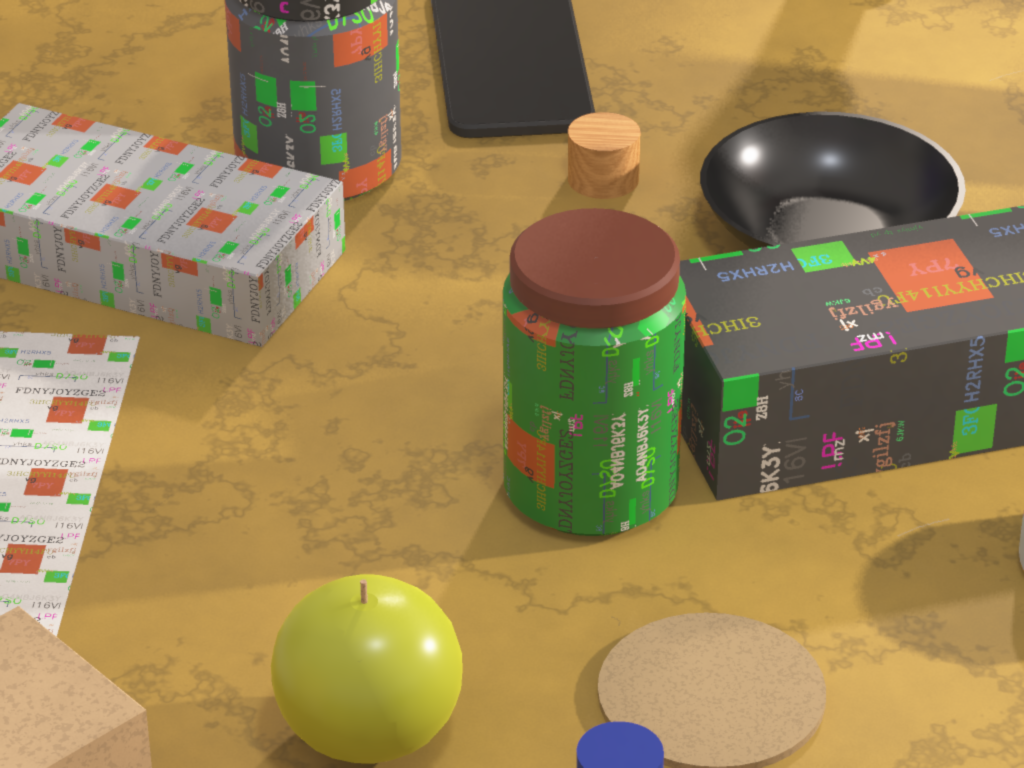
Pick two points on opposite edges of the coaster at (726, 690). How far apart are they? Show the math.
Physical size ≈ 9.1 cm
Opposite edges: (598, 690), (825, 690)
Size in pixels = 825 − 598 = 227 px
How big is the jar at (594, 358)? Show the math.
Physical size ≈ 13.9 cm
Opposite edges: (594, 208), (594, 535)
Size in pixels = 535 − 208 = 327 px
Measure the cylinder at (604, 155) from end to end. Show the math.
Physical size ≈ 4.4 cm
Opposite edges: (604, 112), (604, 198)
Size in pixels = 198 − 112 = 86 px
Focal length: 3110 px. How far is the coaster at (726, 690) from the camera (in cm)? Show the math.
Depth = focal length × physical size / size in pixels = 3110 × 9.1 / 227 = 124.7 cm
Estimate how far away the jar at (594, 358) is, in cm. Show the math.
Depth = focal length × physical size / size in pixels = 3110 × 13.9 / 327 = 132.2 cm
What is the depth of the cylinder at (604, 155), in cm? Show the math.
Depth = focal length × physical size / size in pixels = 3110 × 4.4 / 86 = 159.1 cm
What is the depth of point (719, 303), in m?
1.36
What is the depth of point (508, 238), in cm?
151.7
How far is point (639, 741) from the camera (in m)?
1.07
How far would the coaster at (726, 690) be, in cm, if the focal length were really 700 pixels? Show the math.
Depth = focal length × physical size / size in pixels = 700 × 9.1 / 227 = 28.1 cm
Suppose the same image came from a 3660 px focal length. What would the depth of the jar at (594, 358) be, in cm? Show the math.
Depth = focal length × physical size / size in pixels = 3660 × 13.9 / 327 = 155.6 cm
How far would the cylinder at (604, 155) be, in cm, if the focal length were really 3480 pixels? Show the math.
Depth = focal length × physical size / size in pixels = 3480 × 4.4 / 86 = 178.0 cm
